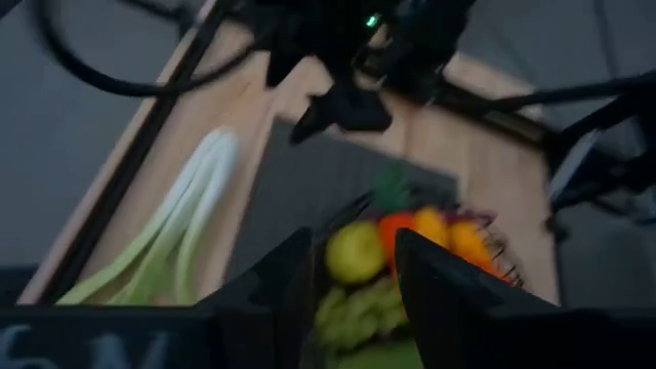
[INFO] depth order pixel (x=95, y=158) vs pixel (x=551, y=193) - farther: Pixel (x=95, y=158).
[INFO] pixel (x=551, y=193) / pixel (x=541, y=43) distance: 2387 millimetres.
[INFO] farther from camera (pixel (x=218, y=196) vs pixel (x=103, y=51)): Pixel (x=103, y=51).
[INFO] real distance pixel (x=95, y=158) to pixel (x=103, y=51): 451 millimetres.
